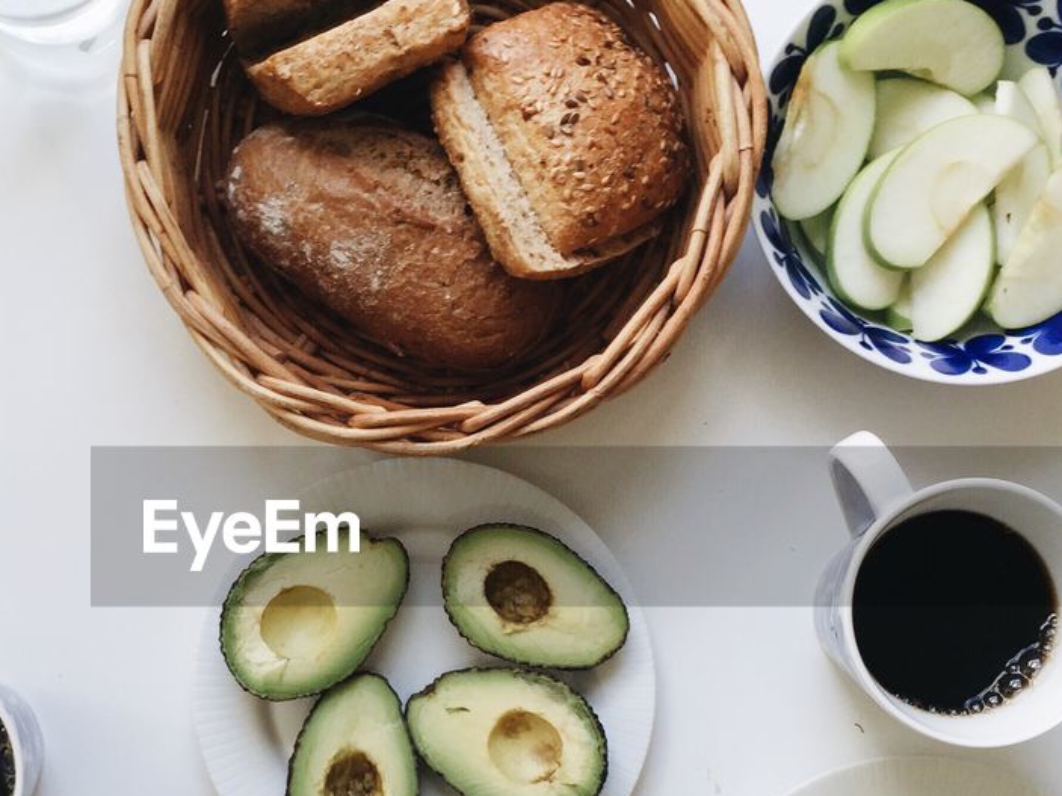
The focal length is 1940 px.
| the sliced bread piece at [561, 138] - width | 8 cm. |
